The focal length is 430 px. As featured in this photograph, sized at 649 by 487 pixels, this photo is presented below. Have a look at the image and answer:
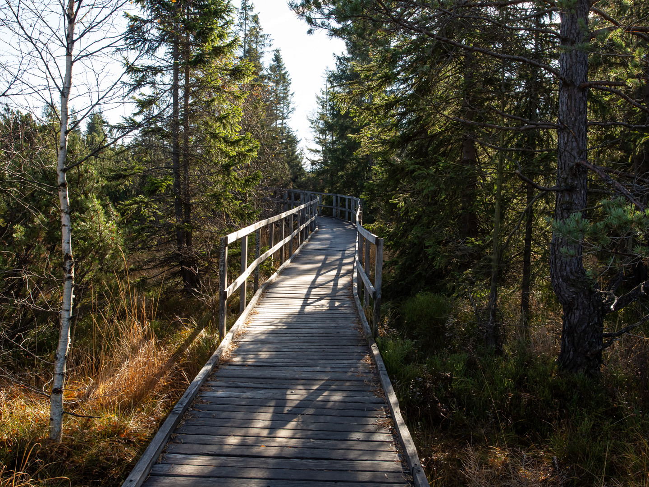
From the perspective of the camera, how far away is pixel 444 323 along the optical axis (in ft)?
27.8

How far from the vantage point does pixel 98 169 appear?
895 centimetres

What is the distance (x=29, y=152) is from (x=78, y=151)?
741 mm

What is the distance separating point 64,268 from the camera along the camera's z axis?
364 cm

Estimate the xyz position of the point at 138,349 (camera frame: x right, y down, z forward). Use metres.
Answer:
(-2.34, 1.33, 5.43)

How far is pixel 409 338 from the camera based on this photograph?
8236mm

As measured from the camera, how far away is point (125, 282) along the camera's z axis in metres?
8.75

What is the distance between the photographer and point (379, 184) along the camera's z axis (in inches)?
396

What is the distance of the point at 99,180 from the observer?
8044 mm

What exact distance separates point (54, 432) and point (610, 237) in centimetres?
457

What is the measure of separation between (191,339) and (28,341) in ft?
9.95

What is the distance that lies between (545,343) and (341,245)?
8.69 meters

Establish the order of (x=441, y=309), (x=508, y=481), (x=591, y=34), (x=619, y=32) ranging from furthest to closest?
(x=441, y=309)
(x=591, y=34)
(x=619, y=32)
(x=508, y=481)

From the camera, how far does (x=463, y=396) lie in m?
5.22

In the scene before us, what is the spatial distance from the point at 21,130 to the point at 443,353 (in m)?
5.96

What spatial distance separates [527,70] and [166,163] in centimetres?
821

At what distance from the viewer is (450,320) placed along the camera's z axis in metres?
7.73

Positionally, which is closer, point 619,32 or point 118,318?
point 619,32

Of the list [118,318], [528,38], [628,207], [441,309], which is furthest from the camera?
[441,309]

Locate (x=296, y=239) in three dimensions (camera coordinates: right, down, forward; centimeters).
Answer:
(-110, -17, 1691)

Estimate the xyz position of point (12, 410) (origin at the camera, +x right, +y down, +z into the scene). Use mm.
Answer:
(-3071, 1645, 4283)

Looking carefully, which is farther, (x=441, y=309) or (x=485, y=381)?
(x=441, y=309)

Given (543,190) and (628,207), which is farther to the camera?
(543,190)
